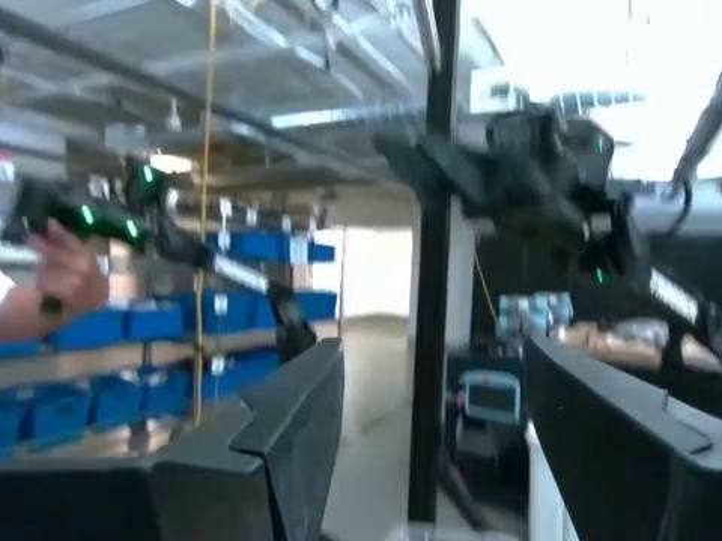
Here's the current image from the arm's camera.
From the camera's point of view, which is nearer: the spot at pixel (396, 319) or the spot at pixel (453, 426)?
spot at pixel (453, 426)
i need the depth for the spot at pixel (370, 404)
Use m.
4.6
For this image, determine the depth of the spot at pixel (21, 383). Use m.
2.8
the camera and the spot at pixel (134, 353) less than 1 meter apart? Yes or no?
No
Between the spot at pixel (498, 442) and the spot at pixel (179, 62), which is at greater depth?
spot at pixel (179, 62)
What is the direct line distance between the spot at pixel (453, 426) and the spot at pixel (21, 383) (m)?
2.5
